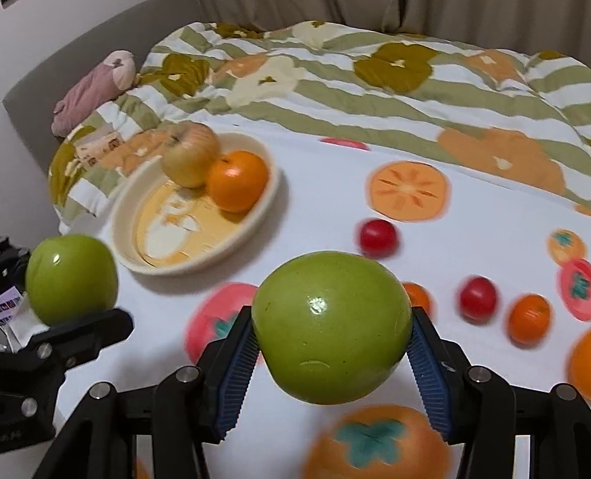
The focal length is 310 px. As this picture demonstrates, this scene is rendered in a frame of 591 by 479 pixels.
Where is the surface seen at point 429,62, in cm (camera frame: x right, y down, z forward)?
(35.1, -48.2, 68.6)

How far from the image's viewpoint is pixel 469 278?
21.7 centimetres

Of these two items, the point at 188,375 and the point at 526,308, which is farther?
the point at 526,308

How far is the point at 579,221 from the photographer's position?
8.44 inches

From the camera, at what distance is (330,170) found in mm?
324

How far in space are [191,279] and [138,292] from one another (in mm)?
63

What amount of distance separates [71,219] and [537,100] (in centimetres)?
125.9

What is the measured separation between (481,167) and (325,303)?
0.553m

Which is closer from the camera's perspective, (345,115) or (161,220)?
(161,220)

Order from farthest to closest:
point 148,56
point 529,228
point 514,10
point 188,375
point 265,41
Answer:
point 265,41 → point 148,56 → point 514,10 → point 529,228 → point 188,375

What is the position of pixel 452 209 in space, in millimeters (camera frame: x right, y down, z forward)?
(143, -27, 259)

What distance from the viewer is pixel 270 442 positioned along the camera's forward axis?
17.9cm

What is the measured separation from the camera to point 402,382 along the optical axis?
0.608 ft

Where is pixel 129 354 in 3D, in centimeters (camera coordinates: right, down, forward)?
(-15.3, 10.3, 24.1)

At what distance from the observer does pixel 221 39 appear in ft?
3.752

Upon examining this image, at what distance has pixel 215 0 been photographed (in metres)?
1.225

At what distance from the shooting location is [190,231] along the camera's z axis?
304 millimetres

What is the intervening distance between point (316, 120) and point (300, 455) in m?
0.701

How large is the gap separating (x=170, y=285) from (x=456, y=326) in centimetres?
24.7

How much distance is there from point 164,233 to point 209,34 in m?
1.234

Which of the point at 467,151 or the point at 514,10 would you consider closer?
the point at 467,151

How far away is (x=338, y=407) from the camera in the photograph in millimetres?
186

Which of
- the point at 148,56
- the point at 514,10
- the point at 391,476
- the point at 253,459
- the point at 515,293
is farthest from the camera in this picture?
the point at 148,56
